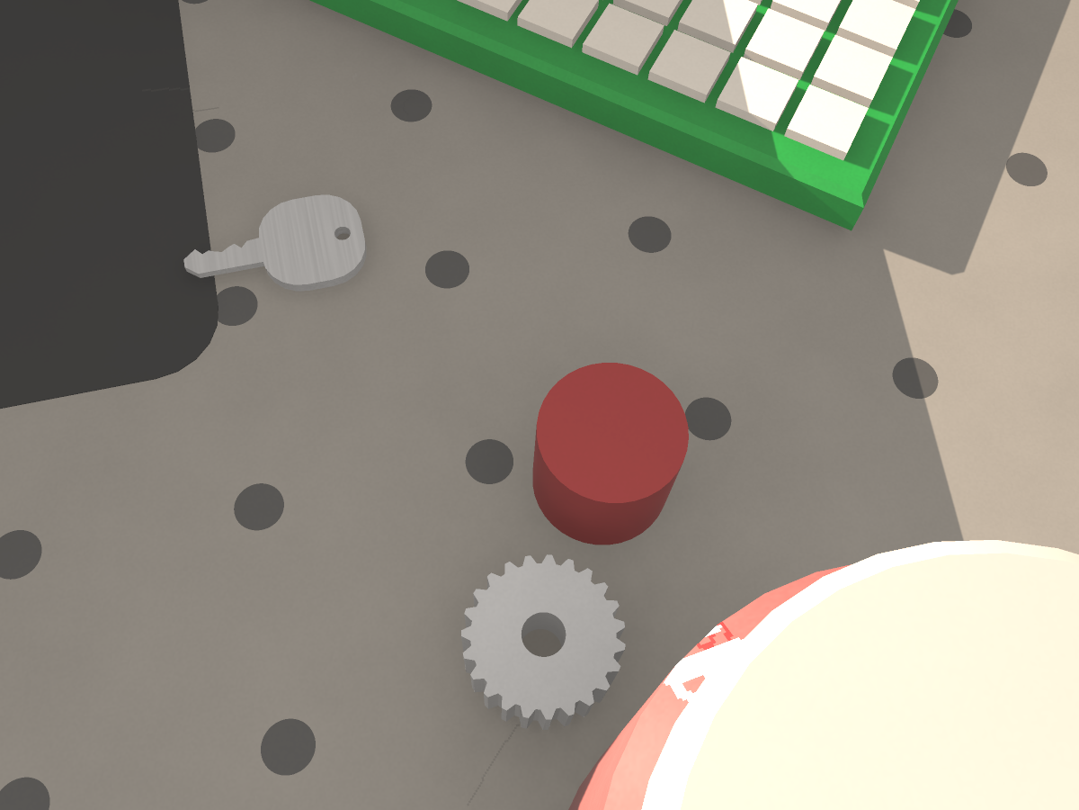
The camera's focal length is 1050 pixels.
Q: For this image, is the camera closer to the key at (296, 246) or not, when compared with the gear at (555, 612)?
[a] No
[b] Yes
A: [a]
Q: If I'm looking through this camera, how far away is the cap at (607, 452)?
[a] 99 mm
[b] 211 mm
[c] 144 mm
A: [b]
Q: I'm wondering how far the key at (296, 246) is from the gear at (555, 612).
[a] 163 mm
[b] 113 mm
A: [b]
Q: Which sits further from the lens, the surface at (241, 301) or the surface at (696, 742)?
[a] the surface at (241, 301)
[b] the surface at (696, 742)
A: [a]
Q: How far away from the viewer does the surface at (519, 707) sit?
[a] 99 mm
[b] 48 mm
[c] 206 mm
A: [c]
